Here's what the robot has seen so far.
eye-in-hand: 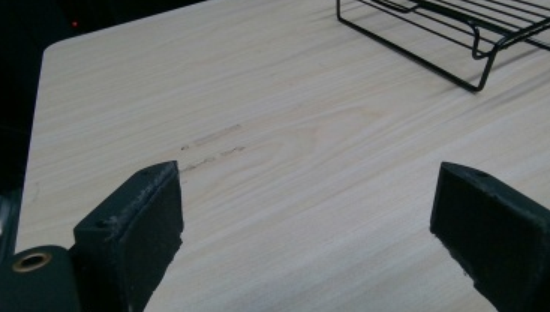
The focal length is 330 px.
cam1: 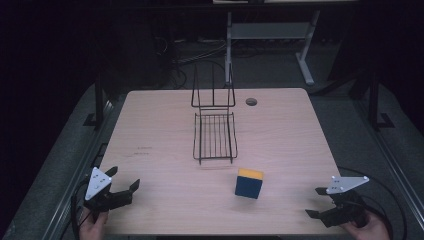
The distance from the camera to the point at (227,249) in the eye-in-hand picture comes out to 0.193 m.
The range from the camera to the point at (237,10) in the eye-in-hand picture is 0.444 m.
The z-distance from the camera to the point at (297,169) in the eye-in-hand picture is 0.230 m.
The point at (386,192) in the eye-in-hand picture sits 0.207 m from the camera.
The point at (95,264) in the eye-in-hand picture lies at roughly 0.067 m from the camera.
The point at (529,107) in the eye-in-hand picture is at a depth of 0.246 m.
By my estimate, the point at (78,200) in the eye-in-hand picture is 0.236 m from the camera.
